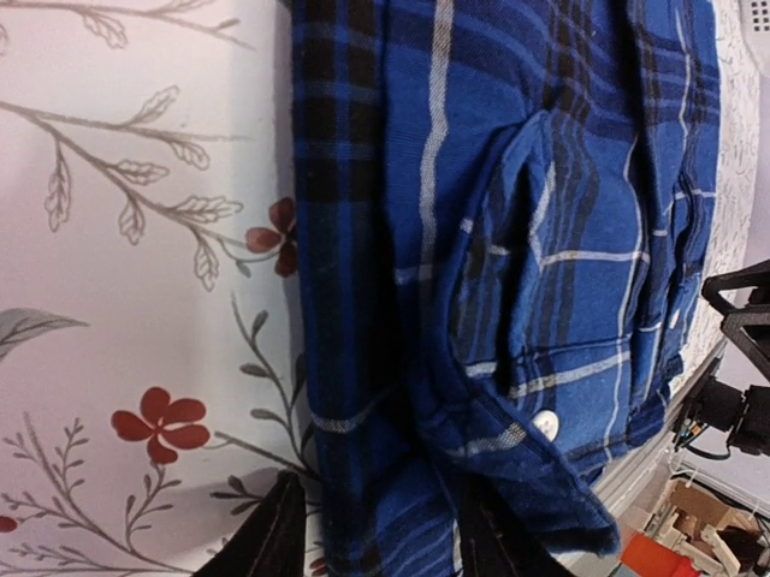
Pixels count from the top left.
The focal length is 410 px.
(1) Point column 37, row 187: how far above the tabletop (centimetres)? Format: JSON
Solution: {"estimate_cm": 0.0}
